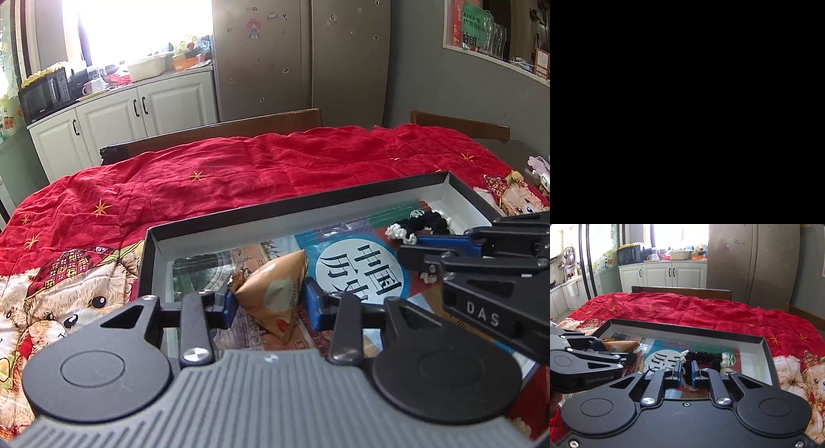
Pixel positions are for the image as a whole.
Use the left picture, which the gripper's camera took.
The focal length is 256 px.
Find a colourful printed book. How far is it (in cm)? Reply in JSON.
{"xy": [361, 265], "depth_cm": 19.2}
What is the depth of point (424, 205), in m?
0.242
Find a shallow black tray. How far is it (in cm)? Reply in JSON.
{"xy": [309, 206], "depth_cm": 21.6}
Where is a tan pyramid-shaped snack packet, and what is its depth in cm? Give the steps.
Pixel: (275, 298)
Opposite edges: (239, 284), (298, 297)
Apparent span = √((298 - 239)² + (297 - 284)²) = 60 px
Physical span ≈ 3.3 cm
Depth = focal length × physical span / apparent span = 256 × 3.3 / 60 = 14.1 cm
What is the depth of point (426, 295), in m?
0.166
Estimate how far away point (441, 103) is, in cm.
93.3
